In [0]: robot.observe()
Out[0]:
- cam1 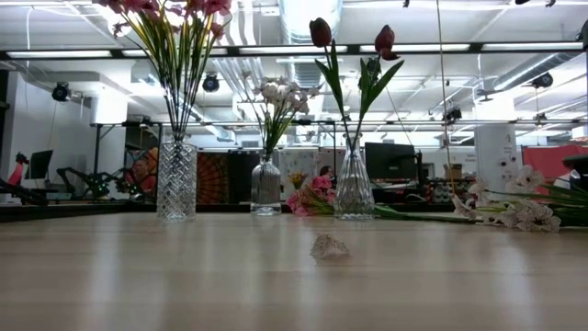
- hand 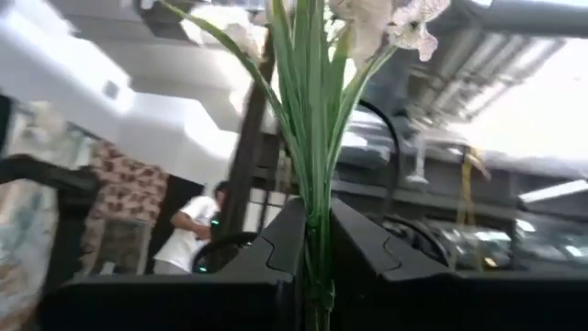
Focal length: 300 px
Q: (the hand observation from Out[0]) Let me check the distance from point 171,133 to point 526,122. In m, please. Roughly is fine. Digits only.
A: 4.1
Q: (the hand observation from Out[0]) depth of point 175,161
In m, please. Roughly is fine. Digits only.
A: 3.7
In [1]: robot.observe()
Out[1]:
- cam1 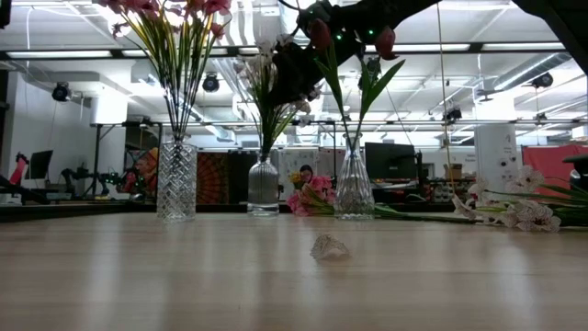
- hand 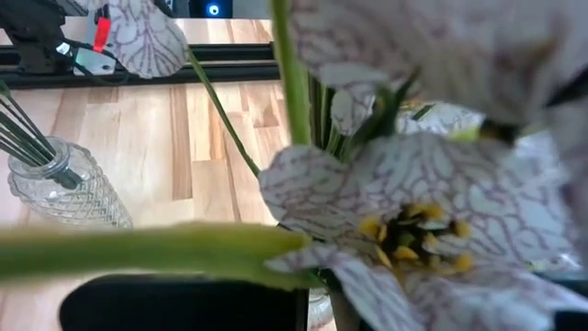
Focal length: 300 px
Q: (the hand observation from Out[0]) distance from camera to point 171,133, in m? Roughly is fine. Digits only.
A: 3.8
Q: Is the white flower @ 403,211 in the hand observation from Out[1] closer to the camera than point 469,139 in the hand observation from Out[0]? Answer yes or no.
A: Yes
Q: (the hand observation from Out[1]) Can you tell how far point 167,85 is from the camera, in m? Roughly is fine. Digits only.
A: 0.5
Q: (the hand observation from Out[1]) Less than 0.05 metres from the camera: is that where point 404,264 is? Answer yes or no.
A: No
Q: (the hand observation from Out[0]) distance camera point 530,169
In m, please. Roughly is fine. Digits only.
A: 4.2
